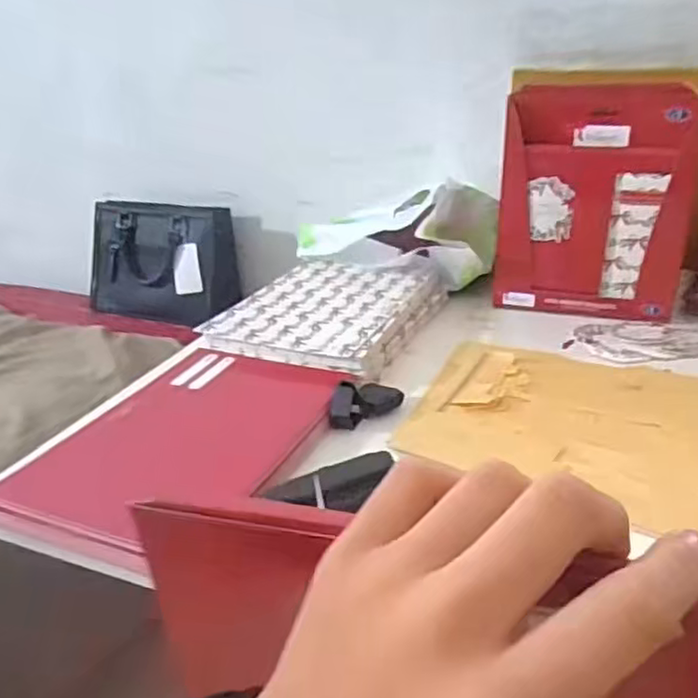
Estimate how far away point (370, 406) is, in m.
0.572
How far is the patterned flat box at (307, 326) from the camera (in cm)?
75.5
